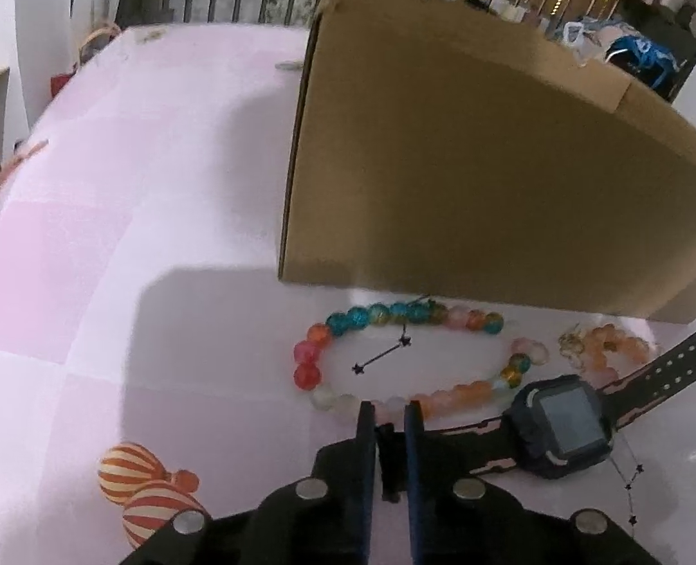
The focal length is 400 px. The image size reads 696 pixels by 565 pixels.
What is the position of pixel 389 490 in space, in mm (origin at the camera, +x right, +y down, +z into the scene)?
(13, 69, 119)

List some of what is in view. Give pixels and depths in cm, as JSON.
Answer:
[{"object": "box", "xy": [485, 179], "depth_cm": 13.3}, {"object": "table", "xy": [67, 294], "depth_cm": 14.9}, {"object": "watch", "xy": [568, 426], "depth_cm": 12.7}]

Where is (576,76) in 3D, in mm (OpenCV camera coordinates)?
(204, -200, 287)

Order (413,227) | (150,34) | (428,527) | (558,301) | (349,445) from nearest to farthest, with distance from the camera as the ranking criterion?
(428,527) < (349,445) < (413,227) < (558,301) < (150,34)

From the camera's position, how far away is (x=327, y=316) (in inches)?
6.61

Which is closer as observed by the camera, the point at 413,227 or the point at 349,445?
the point at 349,445

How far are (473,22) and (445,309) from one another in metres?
0.25

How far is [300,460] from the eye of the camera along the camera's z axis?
0.13 m

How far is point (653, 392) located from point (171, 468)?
195mm

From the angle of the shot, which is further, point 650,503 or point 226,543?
point 650,503

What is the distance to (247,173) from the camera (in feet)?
0.74

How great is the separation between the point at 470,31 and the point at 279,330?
0.28 m

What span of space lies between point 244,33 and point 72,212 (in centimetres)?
37.6

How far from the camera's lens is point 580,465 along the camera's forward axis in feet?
0.40

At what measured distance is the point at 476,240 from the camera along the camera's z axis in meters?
0.16

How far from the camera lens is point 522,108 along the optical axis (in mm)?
110

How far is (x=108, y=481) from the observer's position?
106 millimetres

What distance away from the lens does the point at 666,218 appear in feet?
0.46
